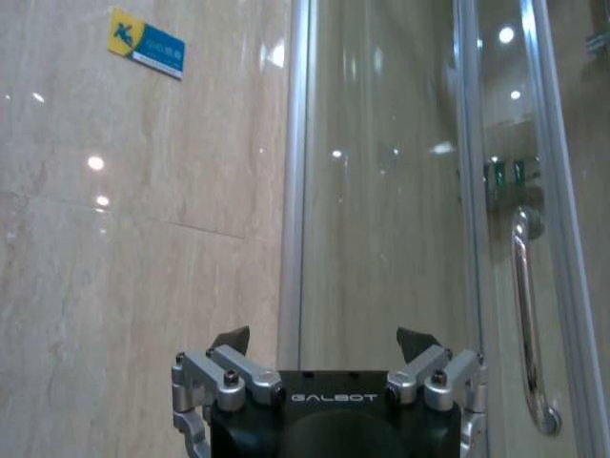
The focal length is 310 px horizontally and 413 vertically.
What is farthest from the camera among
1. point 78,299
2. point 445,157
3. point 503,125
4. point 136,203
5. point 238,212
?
point 238,212

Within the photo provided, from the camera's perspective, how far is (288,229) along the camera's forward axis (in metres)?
0.62

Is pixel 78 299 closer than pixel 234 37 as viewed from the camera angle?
Yes

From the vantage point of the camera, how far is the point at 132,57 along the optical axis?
0.52m

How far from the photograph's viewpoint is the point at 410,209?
0.41 meters

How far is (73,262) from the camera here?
43.8cm

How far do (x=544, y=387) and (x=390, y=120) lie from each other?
32.1 centimetres

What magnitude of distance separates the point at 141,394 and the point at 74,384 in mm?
85

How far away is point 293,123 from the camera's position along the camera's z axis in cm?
66.6

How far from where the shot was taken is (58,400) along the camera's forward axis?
0.41 m

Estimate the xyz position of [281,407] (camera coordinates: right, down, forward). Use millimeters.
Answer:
(-10, 50, 118)

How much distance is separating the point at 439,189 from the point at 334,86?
1.013 feet

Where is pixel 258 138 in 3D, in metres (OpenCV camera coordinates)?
(-0.101, -0.144, 0.631)

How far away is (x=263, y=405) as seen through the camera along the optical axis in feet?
0.39

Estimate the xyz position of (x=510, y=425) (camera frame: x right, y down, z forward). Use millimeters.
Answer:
(187, 133, 284)

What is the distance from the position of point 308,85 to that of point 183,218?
1.124 feet

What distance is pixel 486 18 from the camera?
0.36 metres

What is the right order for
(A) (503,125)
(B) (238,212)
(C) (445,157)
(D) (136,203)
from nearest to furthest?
(A) (503,125) < (C) (445,157) < (D) (136,203) < (B) (238,212)

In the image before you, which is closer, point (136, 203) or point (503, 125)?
point (503, 125)

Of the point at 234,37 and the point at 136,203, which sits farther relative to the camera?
the point at 234,37

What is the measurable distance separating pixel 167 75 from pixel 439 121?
1.499ft

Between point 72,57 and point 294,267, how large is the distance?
17.21 inches

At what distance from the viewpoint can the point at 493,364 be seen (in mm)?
302
